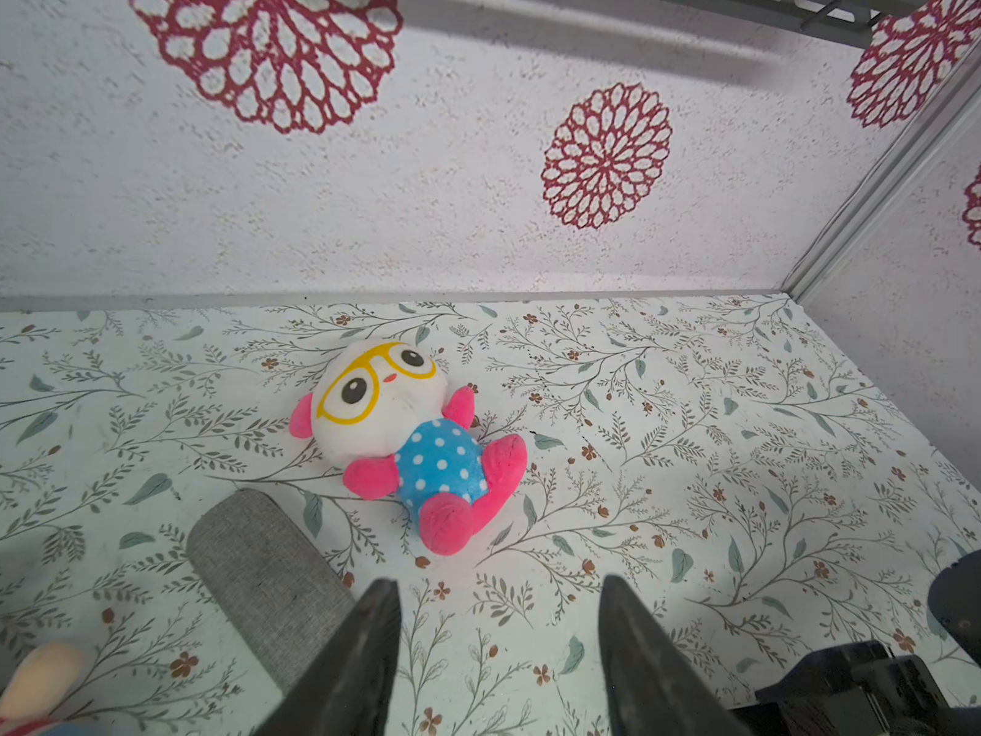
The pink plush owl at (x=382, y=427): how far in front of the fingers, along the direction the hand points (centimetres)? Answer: 20.1 centimetres
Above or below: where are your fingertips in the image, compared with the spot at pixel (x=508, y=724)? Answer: above
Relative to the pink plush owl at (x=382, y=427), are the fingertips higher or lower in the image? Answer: lower
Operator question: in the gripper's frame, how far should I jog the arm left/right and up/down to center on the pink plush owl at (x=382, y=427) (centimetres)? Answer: left 9.9 centimetres, down 9.7 centimetres
